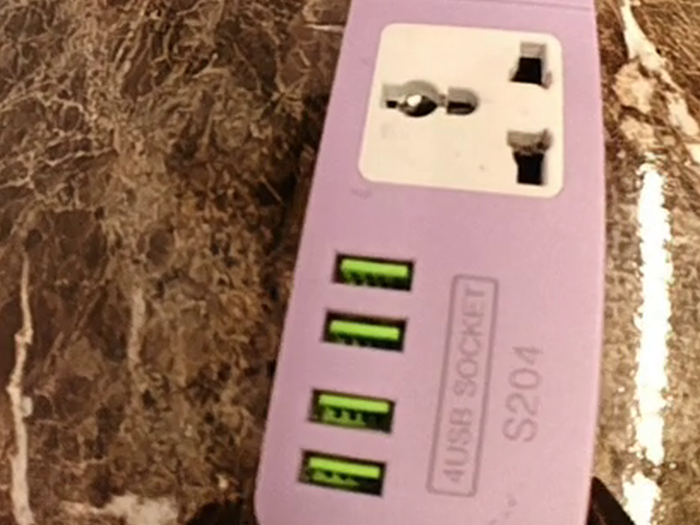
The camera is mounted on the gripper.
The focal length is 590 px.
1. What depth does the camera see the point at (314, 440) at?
3.3 inches
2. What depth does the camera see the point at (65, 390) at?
4.8 inches
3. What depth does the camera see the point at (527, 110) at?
3.6 inches
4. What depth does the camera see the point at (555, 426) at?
3.1 inches
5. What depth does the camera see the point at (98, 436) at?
4.7 inches
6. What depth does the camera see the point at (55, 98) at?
5.9 inches
